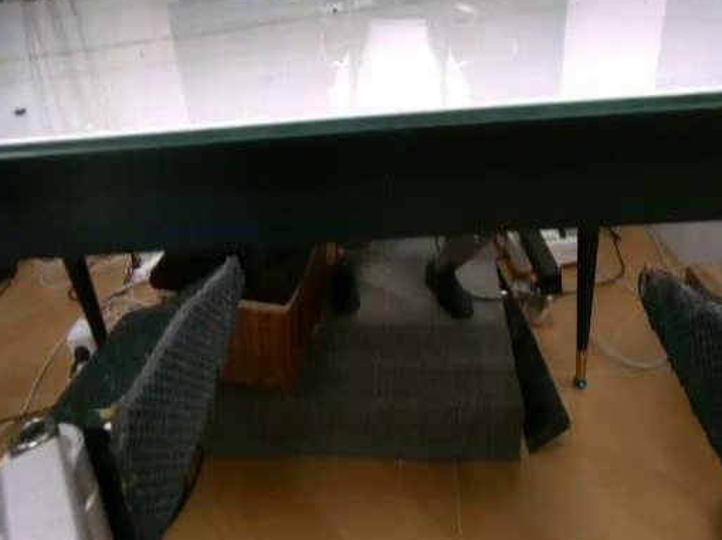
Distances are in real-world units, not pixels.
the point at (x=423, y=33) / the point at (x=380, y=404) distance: 0.823m
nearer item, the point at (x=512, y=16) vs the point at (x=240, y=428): the point at (x=512, y=16)
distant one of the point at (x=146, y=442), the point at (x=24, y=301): the point at (x=24, y=301)
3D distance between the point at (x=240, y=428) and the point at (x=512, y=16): 0.969m
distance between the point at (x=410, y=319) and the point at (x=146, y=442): 1.181m
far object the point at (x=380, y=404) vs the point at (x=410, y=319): the point at (x=410, y=319)
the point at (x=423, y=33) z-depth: 0.285m
